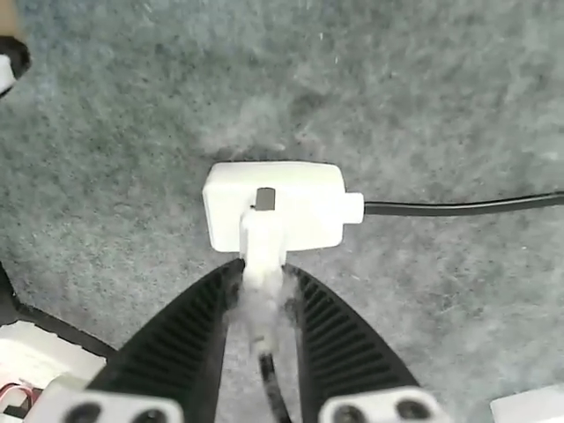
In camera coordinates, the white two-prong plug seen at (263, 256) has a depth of 116 millimetres.
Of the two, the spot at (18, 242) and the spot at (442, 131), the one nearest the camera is the spot at (442, 131).
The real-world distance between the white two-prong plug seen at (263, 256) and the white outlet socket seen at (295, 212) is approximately 27 millimetres.
